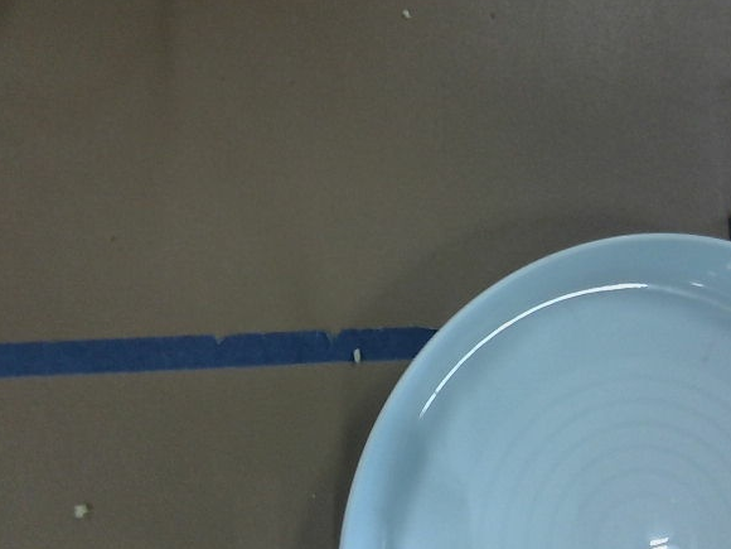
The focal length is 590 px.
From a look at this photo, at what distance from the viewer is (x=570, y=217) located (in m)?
0.186

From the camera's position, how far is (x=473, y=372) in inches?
6.69

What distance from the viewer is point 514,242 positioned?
0.602ft

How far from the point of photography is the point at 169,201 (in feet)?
0.576

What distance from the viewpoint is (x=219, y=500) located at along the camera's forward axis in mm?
167

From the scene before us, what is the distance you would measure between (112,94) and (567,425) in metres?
0.168

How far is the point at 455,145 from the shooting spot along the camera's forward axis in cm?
18.5

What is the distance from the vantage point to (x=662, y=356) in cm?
17.6

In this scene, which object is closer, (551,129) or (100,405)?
(100,405)

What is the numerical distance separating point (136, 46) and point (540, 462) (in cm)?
17.4

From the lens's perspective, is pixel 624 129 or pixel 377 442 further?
pixel 624 129

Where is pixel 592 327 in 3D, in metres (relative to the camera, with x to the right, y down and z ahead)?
(0.068, 0.016, 0.174)

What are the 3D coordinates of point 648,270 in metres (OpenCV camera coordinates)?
(0.084, -0.001, 0.172)

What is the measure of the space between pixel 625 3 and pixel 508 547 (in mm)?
179

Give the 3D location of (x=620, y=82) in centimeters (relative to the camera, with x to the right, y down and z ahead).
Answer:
(8.4, -6.3, 19.3)

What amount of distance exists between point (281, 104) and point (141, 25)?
0.158 ft

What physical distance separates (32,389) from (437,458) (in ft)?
0.382

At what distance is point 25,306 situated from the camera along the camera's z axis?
169 mm

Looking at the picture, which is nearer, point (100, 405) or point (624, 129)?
point (100, 405)

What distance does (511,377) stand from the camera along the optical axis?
0.562 ft

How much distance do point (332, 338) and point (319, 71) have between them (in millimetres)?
83
